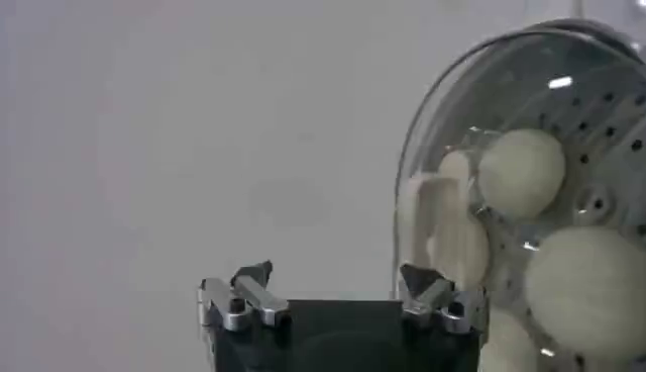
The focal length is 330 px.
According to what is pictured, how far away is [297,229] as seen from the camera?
1.971ft

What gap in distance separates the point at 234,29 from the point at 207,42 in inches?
2.00

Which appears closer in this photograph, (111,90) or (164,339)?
(111,90)

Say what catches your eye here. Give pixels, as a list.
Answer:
- baozi (521, 172)
- cover (424, 214)

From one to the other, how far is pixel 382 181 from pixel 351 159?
6.8cm

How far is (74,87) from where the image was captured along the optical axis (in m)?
0.55

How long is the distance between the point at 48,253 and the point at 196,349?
0.31 metres

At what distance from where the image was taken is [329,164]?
1.940 ft

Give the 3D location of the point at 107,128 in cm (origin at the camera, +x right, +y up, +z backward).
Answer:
(-36.3, 9.8, -56.3)

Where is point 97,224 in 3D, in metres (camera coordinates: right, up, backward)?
(-0.391, -0.067, -0.578)

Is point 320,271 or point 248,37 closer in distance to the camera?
point 248,37

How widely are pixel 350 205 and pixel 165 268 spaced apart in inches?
13.81

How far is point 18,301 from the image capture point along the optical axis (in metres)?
0.58

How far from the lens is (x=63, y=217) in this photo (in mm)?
573

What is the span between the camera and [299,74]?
0.57m

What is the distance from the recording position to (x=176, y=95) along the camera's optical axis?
0.56 m

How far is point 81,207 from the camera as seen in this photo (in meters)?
0.57
